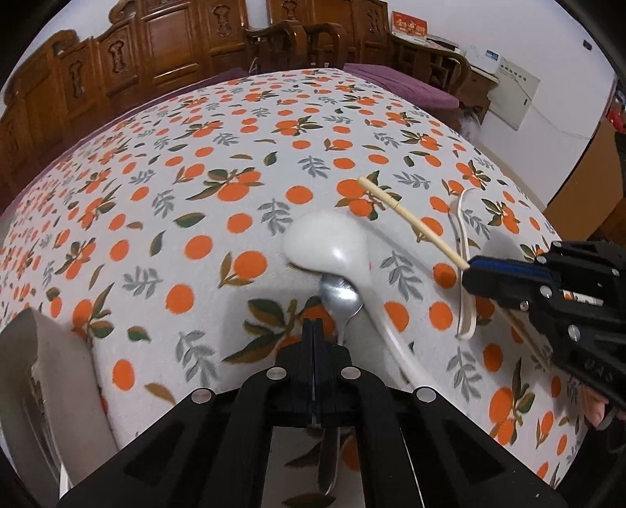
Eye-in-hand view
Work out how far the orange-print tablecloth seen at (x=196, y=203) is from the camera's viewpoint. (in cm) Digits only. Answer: 17.7
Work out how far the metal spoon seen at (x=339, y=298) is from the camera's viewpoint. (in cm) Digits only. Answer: 13.7
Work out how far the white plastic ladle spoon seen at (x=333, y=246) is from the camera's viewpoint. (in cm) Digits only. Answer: 14.0
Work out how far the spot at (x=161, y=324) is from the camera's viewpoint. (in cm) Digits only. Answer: 12.5
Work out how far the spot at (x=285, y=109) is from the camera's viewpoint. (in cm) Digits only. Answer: 27.8
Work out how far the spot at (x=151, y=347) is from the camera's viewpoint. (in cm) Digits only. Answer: 11.7
